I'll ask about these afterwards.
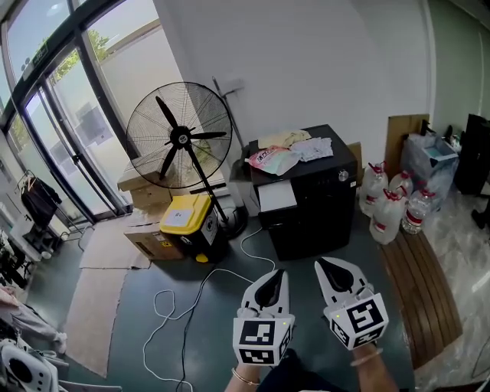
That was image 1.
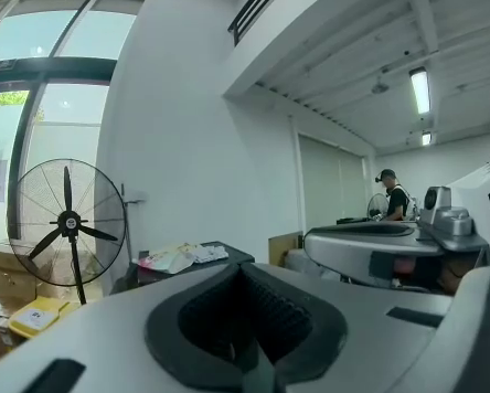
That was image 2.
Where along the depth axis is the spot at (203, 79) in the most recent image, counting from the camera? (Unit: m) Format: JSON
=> {"value_m": 1.50}
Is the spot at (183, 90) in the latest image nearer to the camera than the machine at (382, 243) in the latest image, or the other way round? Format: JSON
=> {"value": "machine at (382, 243) in the latest image"}
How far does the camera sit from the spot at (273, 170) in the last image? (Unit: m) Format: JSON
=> {"value_m": 1.99}
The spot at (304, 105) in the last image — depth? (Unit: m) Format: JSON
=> {"value_m": 2.35}
